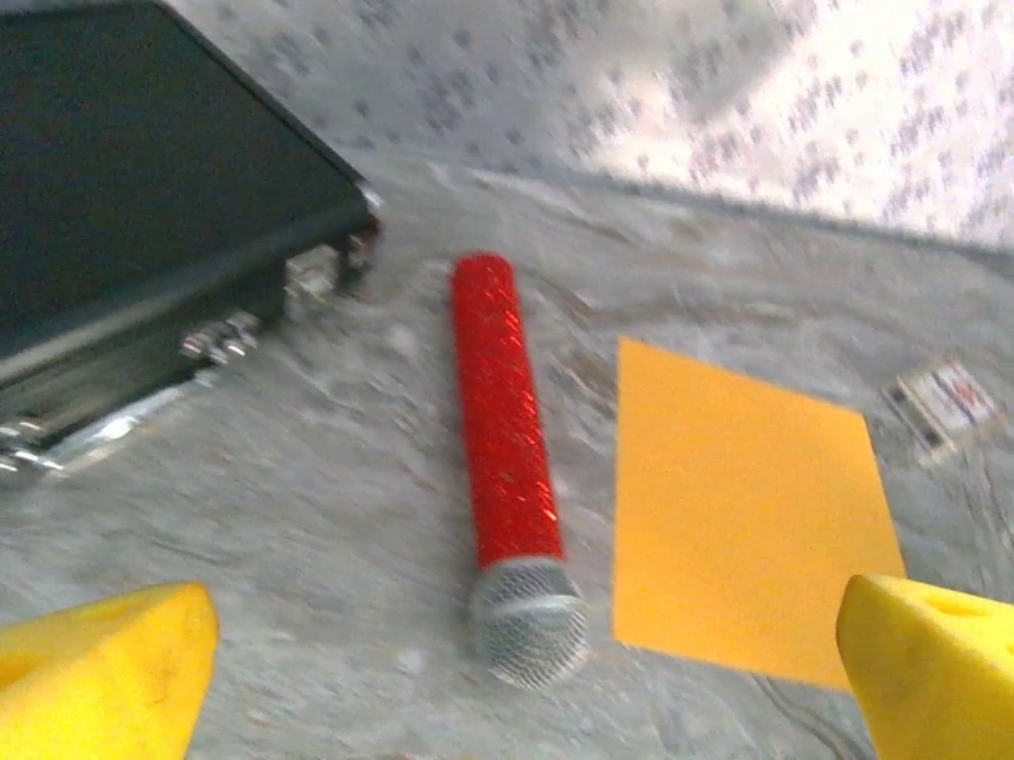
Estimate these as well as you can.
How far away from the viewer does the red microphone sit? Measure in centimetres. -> 24.4 centimeters
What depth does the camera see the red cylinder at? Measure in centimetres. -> 29.4 centimeters
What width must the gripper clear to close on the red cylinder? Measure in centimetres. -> 3.7 centimeters
